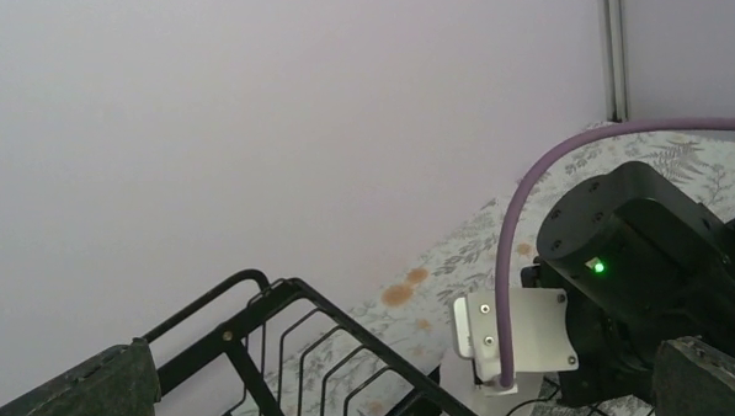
<question>How far away from the viewer does point <704, 88> sit?
(1) 78.8 cm
(2) 110.4 cm
(3) 56.2 cm</question>
<answer>1</answer>
<question>Is it point <305, 351> or point <514, 38> that's farther from the camera?
(1) point <305, 351>
(2) point <514, 38></question>
<answer>2</answer>
<question>How far would I have to move to get from point <704, 88> to point <337, 169> in a straight line?
(1) 59.9 cm
(2) 588.6 cm
(3) 274.8 cm
(4) 128.3 cm</question>
<answer>1</answer>
<question>How far back from point <228, 124> is point <664, 65> along the optical axis?
(1) 29.9 cm
(2) 13.8 cm</question>
<answer>1</answer>
<question>Depth estimate for point <303, 129>, please.
(1) 122.8 cm
(2) 57.1 cm</question>
<answer>2</answer>
<question>please estimate depth for point <337, 169>
(1) 113.1 cm
(2) 61.3 cm</question>
<answer>2</answer>
<question>how far between point <228, 124> and point <305, 351>
(1) 27.2 cm
(2) 66.3 cm
(3) 17.4 cm
(4) 42.5 cm</question>
<answer>1</answer>
